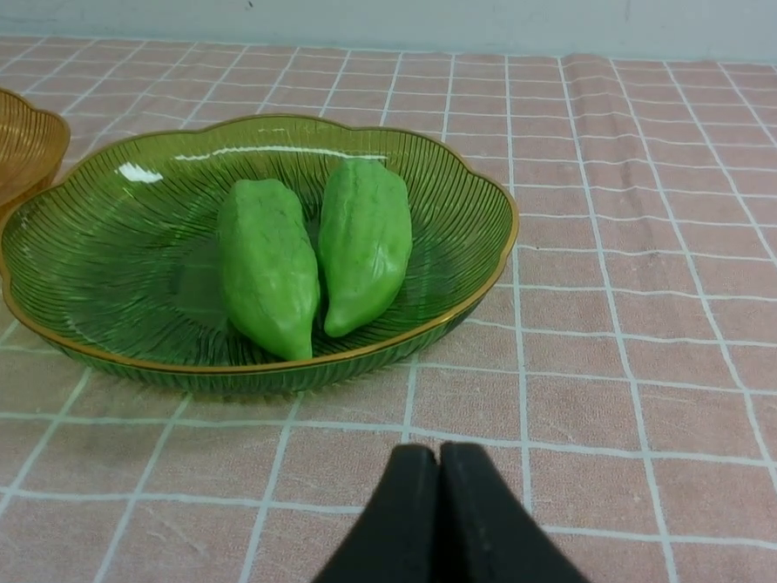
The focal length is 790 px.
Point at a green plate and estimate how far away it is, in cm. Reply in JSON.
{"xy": [106, 243], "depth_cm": 41.8}
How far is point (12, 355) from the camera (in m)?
0.363
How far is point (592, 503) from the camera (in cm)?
29.3
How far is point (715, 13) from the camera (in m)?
0.692
